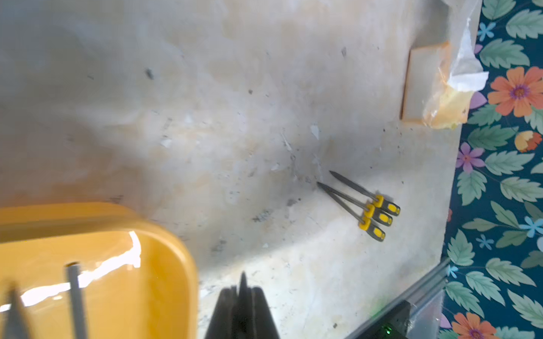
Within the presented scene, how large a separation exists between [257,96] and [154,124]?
93 millimetres

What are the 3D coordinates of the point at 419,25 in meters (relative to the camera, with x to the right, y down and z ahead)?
(0.215, -0.199, 0.382)

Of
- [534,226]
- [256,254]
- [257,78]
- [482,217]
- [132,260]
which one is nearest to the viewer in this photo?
[132,260]

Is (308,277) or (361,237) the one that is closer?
(308,277)

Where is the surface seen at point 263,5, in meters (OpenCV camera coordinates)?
(-0.008, -0.133, 0.213)

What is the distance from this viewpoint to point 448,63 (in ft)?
1.119

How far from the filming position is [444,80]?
0.349m

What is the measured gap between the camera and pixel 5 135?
12.6 cm

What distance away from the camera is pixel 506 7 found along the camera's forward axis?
20.61 inches

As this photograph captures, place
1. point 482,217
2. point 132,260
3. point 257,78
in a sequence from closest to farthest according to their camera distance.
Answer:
1. point 132,260
2. point 257,78
3. point 482,217

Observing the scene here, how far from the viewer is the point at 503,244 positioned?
1.929 feet

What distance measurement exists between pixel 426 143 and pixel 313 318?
0.334 metres

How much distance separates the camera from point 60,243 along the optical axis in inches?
5.92

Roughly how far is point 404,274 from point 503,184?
286 millimetres

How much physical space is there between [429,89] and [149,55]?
35.2 centimetres

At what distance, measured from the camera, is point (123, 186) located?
0.169 metres

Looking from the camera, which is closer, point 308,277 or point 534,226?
point 308,277

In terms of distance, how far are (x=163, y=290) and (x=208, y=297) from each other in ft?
0.217

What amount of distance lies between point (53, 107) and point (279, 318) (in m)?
0.285

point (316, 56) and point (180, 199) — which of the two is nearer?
point (180, 199)

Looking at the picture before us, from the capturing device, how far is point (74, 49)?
13.8 centimetres

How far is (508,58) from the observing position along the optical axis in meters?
0.535

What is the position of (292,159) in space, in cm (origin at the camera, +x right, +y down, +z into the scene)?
(2.1, -1.0, 26.8)
